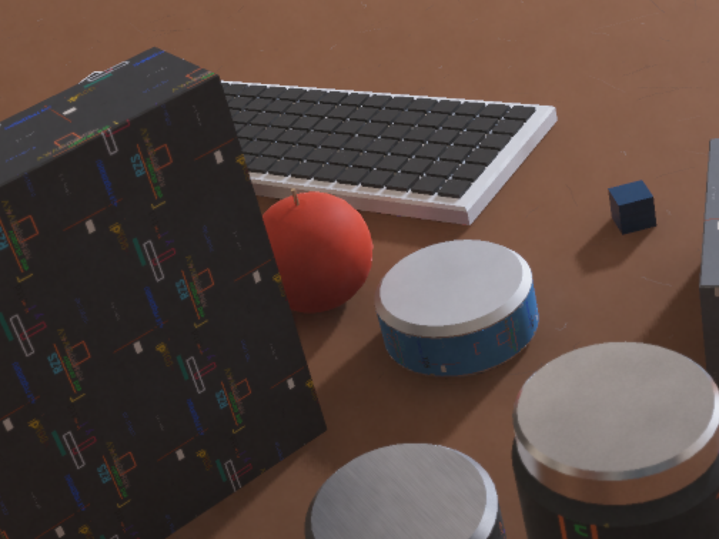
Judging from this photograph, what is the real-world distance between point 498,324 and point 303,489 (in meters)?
0.13

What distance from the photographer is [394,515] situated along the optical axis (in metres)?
0.54

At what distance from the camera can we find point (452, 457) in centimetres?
56.4

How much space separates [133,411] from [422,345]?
0.16 meters

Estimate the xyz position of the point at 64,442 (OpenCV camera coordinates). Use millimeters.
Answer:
(-130, 77, 555)

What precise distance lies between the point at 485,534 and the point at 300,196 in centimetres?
26.3

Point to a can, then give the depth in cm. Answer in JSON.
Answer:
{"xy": [407, 536], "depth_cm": 53.0}

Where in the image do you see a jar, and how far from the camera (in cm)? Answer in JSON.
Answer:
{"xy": [632, 511], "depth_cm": 41.8}

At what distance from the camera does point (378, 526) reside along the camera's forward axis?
1.766 ft

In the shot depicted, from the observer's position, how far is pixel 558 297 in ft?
2.30

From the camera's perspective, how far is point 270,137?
0.90 m

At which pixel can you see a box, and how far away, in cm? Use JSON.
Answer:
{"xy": [89, 317], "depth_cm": 54.0}

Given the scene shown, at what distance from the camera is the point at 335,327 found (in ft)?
2.37

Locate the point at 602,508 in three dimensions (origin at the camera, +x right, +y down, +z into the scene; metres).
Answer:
(0.080, 0.079, 0.421)

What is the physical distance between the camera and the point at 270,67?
3.415 ft

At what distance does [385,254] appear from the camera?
773mm
